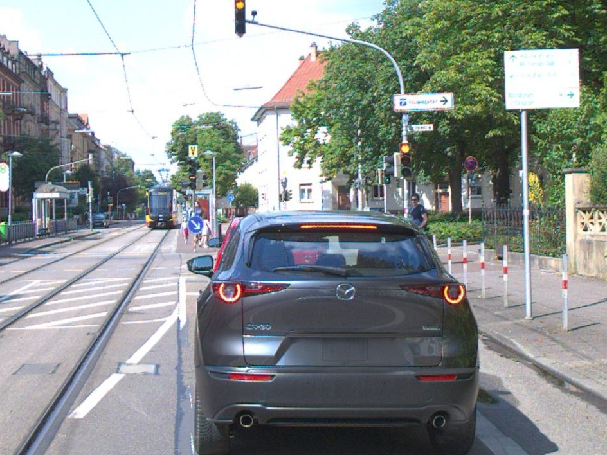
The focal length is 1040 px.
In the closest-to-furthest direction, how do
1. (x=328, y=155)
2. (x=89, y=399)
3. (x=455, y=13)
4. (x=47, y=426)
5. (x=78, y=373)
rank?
(x=47, y=426), (x=89, y=399), (x=78, y=373), (x=455, y=13), (x=328, y=155)

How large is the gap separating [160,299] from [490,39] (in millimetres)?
17964

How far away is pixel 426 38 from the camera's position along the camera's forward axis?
118ft

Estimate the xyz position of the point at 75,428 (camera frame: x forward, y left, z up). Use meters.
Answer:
(7.32, 1.61, -1.36)

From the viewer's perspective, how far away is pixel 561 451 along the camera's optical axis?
698 centimetres

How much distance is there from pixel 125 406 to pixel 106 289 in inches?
491

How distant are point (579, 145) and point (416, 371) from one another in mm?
16874

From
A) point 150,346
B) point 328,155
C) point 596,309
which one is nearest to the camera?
point 150,346

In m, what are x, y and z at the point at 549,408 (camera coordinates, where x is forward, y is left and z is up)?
(8.50, -2.00, -1.40)

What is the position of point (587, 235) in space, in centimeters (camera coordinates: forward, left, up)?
(2056, -558, -15)

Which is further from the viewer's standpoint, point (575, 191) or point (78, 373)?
point (575, 191)

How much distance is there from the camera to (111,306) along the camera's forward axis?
659 inches

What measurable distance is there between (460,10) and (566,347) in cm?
2509

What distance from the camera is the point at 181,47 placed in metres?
29.1

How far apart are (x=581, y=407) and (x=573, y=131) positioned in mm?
13460

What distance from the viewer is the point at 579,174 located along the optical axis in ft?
69.0

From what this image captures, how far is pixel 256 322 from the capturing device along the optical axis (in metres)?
6.07

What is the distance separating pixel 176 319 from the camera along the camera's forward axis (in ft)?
49.2

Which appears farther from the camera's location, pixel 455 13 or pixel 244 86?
pixel 244 86

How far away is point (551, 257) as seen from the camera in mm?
22572

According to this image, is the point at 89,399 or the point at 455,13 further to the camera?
the point at 455,13

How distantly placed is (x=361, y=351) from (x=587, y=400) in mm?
3718

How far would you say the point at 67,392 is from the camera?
8981 millimetres
